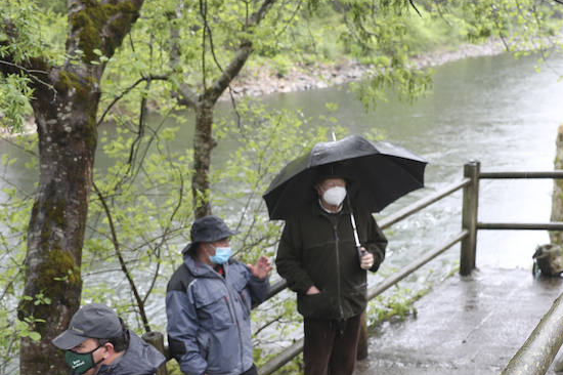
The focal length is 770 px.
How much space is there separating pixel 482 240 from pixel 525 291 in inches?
291

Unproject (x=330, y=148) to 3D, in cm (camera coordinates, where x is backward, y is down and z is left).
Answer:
(-402, -20, -26)

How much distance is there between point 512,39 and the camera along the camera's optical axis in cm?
651

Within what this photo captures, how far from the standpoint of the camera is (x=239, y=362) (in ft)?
12.0

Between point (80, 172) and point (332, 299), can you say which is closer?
point (332, 299)

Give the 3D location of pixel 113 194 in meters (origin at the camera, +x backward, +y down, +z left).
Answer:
(-6.07, 0.07, 1.30)

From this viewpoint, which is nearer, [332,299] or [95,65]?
[332,299]

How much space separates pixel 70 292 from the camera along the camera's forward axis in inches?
188

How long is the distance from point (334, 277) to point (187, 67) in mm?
3854

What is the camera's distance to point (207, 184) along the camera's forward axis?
7263mm

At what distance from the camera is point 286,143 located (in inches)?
298

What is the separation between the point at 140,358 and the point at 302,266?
144cm

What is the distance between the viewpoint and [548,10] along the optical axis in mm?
6280

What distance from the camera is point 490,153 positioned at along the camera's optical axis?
18.0 meters

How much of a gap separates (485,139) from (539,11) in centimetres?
1367

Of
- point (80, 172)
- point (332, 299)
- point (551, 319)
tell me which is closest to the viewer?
point (551, 319)

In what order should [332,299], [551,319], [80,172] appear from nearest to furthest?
[551,319]
[332,299]
[80,172]

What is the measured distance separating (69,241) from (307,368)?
1709 millimetres

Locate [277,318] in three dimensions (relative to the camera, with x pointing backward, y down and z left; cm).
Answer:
(-650, 112, 3)

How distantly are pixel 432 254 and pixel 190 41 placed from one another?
9.71ft

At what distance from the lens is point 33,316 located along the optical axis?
466 cm

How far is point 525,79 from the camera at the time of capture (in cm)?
3192

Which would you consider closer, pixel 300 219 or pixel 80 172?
pixel 300 219
